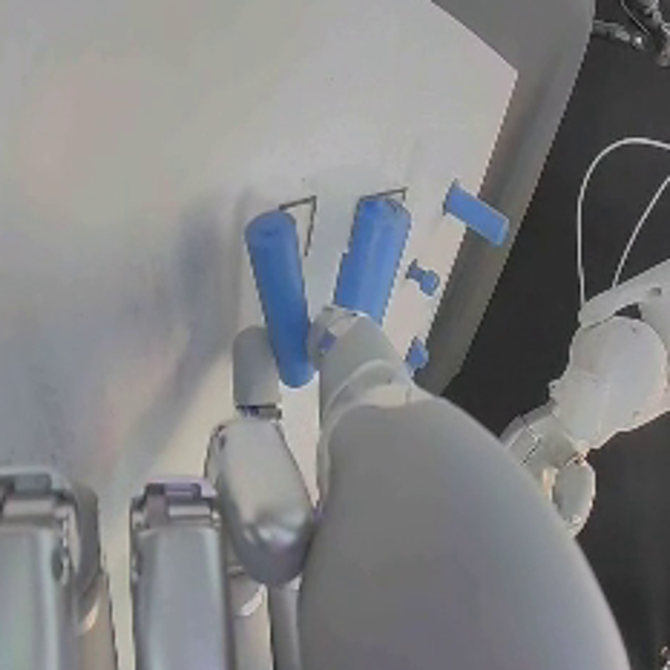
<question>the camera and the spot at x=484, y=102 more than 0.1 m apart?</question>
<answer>Yes.</answer>
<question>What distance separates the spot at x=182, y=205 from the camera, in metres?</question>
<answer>0.099 m.</answer>
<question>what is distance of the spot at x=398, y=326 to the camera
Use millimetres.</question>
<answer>283 mm.</answer>
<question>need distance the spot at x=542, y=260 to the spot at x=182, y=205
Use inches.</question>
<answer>29.9 in.</answer>
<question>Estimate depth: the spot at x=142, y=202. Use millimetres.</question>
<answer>88 mm.</answer>
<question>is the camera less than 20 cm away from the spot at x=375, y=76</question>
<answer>Yes.</answer>
